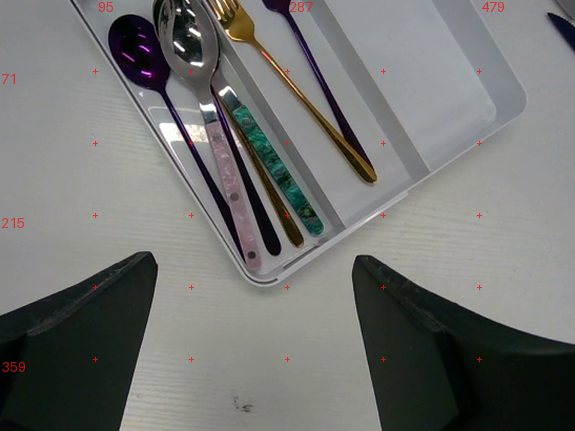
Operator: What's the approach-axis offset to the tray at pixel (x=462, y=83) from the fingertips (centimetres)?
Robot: 23.0 centimeters
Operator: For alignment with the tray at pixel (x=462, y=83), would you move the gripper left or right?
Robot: Right
